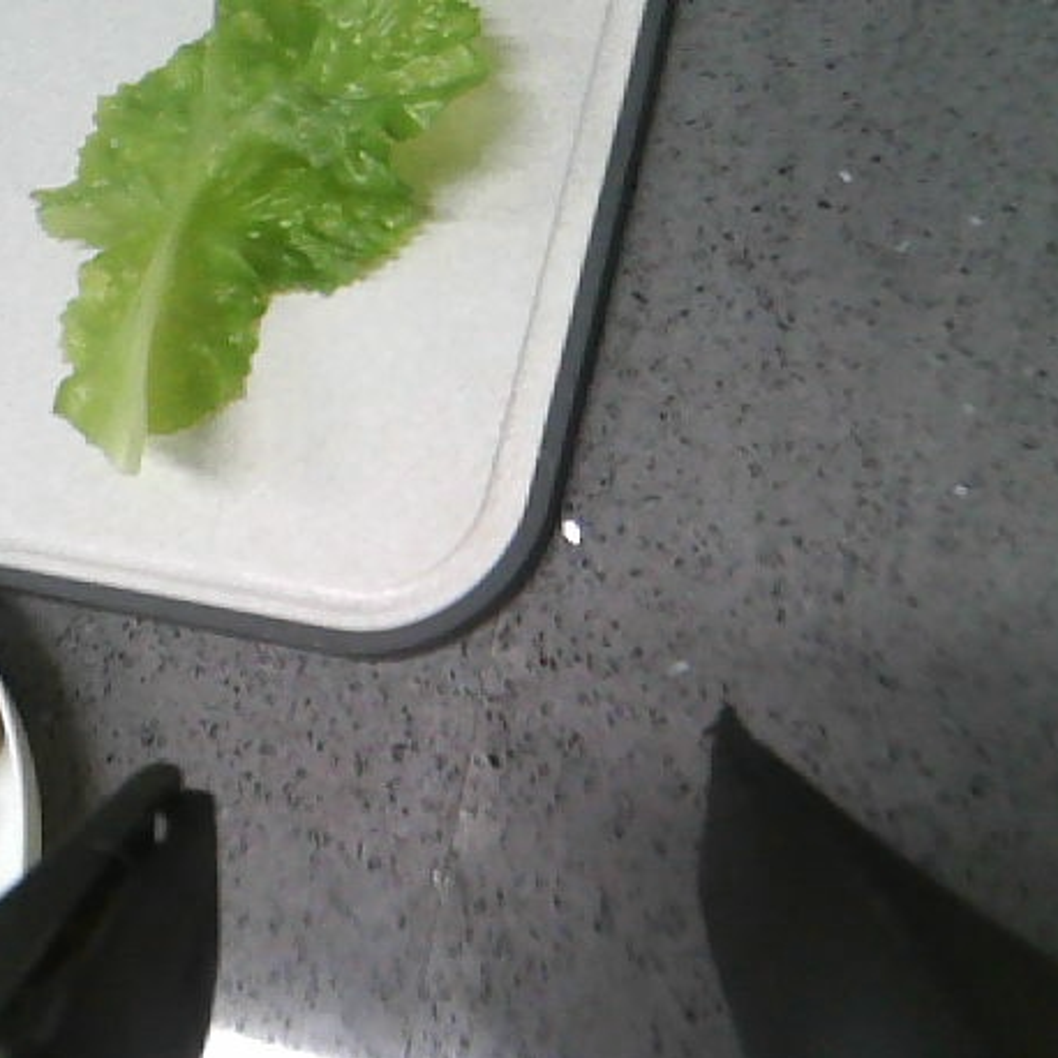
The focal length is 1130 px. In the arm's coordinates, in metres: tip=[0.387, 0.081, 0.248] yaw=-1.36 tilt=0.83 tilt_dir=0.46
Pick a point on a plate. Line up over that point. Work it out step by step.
Plate: at (3, 844)
Going straight down, the gripper lands at: (630, 948)
Error right in the image ≈ -0.142 m
Error up in the image ≈ 0.028 m
Image right, in the arm's axes = (cos(yaw), sin(yaw)) = (cos(-1.36), sin(-1.36)) = (0.209, -0.978)
Image up, in the arm's axes = (-sin(yaw), cos(yaw)) = (0.978, 0.209)
Move = error right · image right + error up · image up = -0.142 · (0.209, -0.978) + 0.028 · (0.978, 0.209) = (-0.002, 0.145) m
Goal = tip + move = (0.387, 0.081) + (-0.002, 0.145) = (0.385, 0.226) m
Distance to move = √((-0.002)² + 0.145²) = 0.145 m
Lined up to begin with (within 0.02 m)? 0.145 ≥ 0.02, so no
